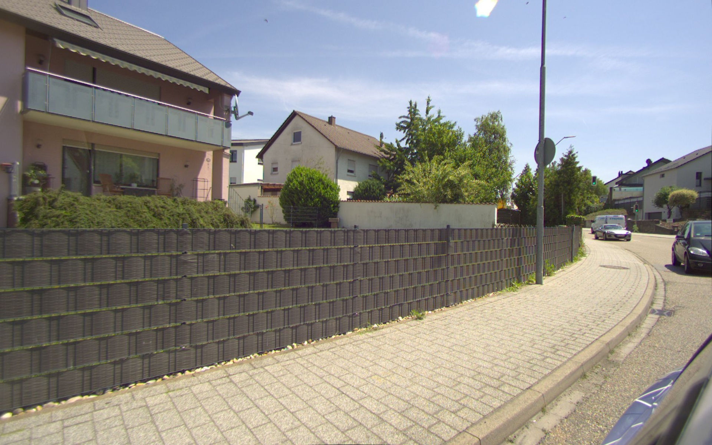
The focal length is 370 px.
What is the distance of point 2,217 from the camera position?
448 inches

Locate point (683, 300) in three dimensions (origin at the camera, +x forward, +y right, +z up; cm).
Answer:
(705, 637, -153)

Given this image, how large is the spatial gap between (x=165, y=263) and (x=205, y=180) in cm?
1578

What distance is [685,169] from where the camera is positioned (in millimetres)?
44859

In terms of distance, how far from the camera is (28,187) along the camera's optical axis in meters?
11.6

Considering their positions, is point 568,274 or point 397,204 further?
point 397,204

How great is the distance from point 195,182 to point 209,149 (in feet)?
5.44

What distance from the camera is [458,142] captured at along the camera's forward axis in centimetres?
2744

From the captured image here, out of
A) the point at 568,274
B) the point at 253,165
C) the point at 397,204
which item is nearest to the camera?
the point at 568,274

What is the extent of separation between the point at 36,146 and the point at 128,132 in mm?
2857

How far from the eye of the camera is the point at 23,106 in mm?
11759

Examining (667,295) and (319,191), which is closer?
(667,295)

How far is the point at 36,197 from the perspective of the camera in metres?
10.6

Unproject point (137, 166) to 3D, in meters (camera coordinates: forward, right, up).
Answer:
(15.89, -9.23, 2.14)

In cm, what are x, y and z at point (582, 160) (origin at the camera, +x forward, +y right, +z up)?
(2097, 1316, 318)

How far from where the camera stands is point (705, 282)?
30.0 feet

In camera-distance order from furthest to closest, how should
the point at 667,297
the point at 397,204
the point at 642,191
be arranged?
the point at 642,191 > the point at 397,204 > the point at 667,297

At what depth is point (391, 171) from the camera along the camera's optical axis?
34998 mm

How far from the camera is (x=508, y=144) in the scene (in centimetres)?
3510

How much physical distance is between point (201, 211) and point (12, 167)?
550 centimetres

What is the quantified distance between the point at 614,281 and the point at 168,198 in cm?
1404

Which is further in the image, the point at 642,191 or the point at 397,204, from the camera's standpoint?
the point at 642,191

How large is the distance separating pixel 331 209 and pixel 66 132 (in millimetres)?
13270
